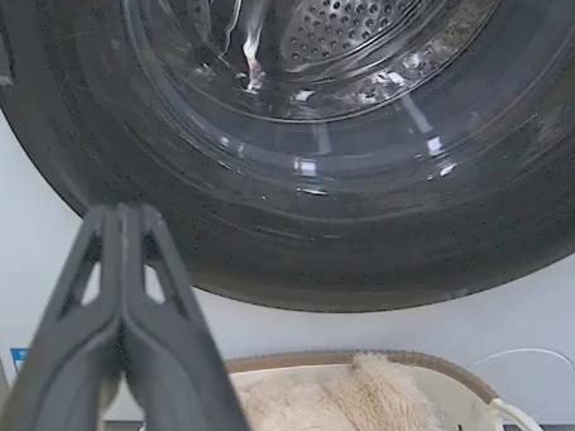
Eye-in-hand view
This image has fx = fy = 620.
1. Let me know the depth of point (235, 138).
That's 49.5 centimetres.
2. What distance separates point (18, 167) from the camera?
Estimated at 45.5 centimetres.
3. Let me know the depth of point (405, 210).
I'd estimate 49.6 centimetres.
4. Which is further into the scene, point (560, 134) or point (334, 352)?
The farther one is point (334, 352).
5. Give me the direct distance from point (334, 352) to point (18, 167).
Close to 32.4 centimetres.
6. Looking at this photo, what's the depth of point (518, 169)?
48.2 centimetres or so.
7. Tell me the distance between the camera and point (569, 91).
Maybe 45.8 centimetres.
8. How distant is point (518, 169) from point (235, 138)?
About 20.2 centimetres apart.
